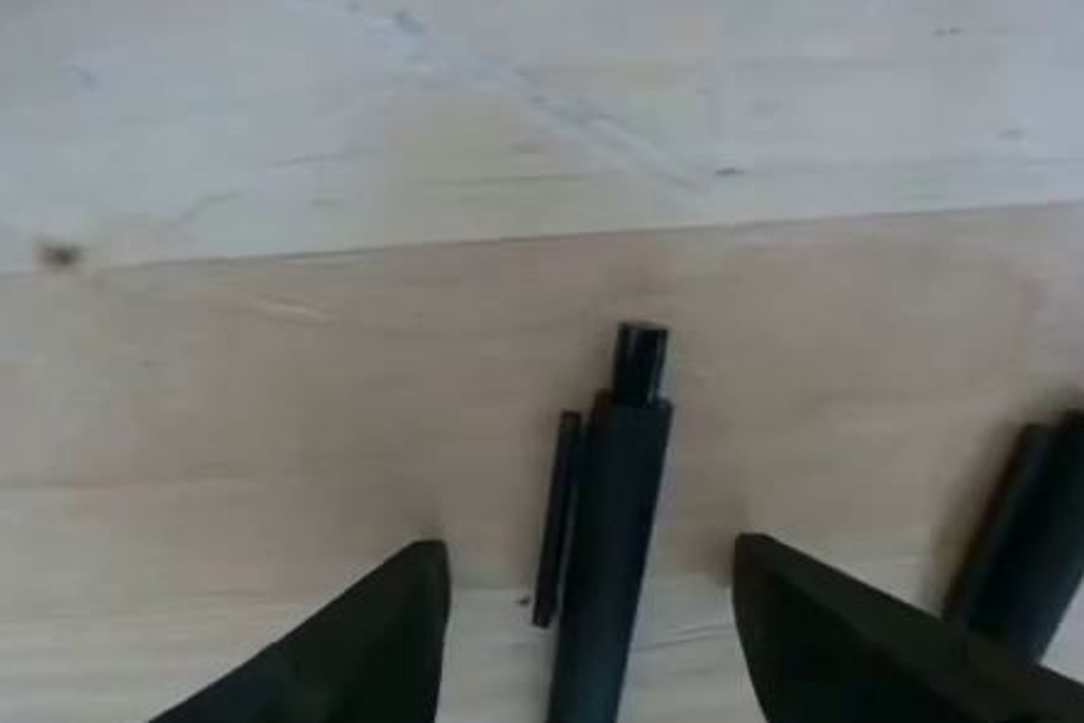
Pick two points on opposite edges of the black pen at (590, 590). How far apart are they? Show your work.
True size ≈ 1.2 cm
Endpoints: (538, 582), (637, 598)
Size in pixels = √((637 − 538)² + (598 − 582)²) = 100 px
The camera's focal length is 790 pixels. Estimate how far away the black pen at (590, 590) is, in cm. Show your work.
Depth = focal length × true size / size in pixels = 790 × 1.2 / 100 = 9.5 cm
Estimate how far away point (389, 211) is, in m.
0.09
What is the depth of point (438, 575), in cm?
9.6
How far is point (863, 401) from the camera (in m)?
0.10
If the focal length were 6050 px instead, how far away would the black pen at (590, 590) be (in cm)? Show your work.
Depth = focal length × true size / size in pixels = 6050 × 1.2 / 100 = 72.6 cm
